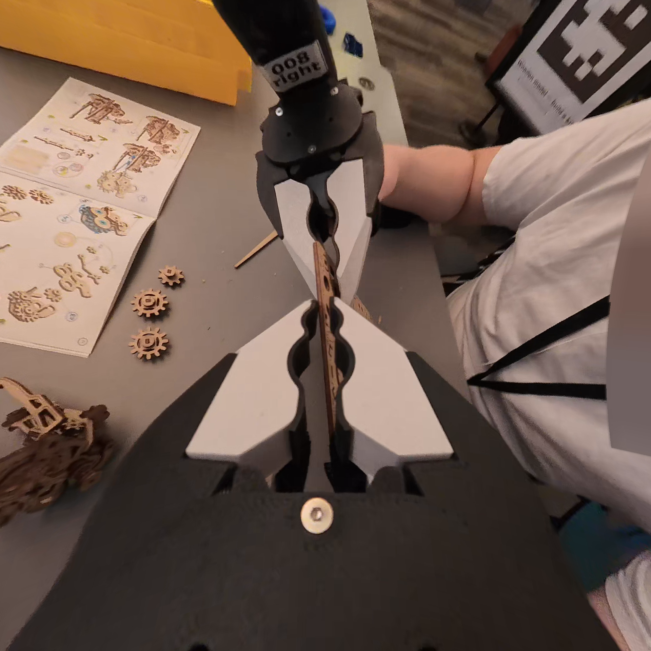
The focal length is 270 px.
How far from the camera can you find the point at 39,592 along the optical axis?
0.575 ft

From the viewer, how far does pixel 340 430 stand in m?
0.072

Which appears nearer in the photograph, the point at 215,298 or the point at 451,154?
the point at 215,298

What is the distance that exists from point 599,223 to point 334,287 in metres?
0.281

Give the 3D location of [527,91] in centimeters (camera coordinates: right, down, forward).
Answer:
(43.8, -50.9, 59.3)

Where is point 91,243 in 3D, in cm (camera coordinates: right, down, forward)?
(-21.1, -7.4, 24.7)

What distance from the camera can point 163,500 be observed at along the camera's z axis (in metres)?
0.056

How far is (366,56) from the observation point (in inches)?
23.47

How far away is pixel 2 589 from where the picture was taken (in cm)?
17.1

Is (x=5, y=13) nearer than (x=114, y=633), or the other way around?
(x=114, y=633)

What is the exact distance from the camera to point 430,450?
0.065 metres

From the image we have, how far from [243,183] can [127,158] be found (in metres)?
0.122

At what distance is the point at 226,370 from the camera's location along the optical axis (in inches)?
3.48

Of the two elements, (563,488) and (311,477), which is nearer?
(311,477)

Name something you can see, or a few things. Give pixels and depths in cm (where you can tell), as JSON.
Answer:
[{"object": "yellow bin", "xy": [123, 41], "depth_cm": 30.1}, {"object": "grey table", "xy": [211, 218], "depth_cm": 30.8}, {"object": "open instruction booklet", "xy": [70, 211], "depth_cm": 25.1}, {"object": "thin laser-cut wooden sheet", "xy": [330, 351]}, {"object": "partly built wooden model", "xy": [46, 440], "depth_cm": 15.6}, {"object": "wooden stick", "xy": [255, 249], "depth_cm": 31.0}]

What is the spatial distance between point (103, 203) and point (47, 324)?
131 mm

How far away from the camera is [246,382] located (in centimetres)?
8.4

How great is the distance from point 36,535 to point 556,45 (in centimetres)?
100.6
